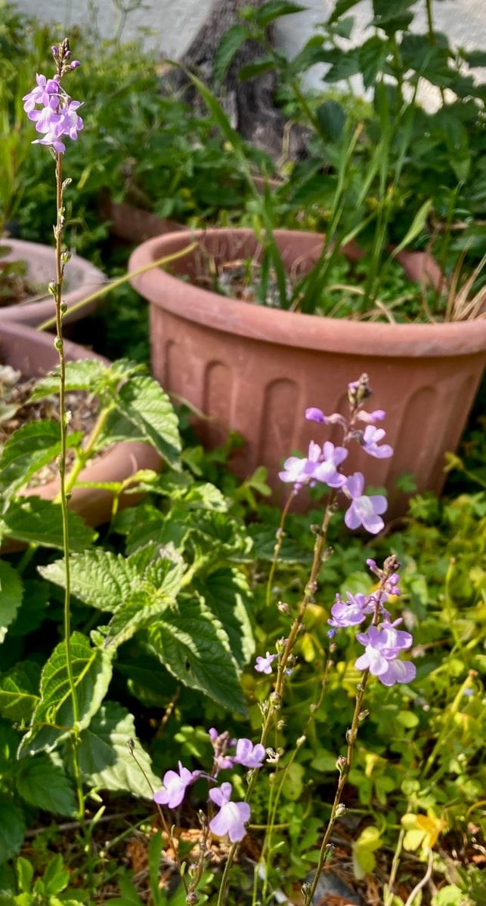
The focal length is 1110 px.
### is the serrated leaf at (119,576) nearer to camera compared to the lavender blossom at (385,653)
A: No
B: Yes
A

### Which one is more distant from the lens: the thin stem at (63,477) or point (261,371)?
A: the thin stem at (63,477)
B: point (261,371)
B

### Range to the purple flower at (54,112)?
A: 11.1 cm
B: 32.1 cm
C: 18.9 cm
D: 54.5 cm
B

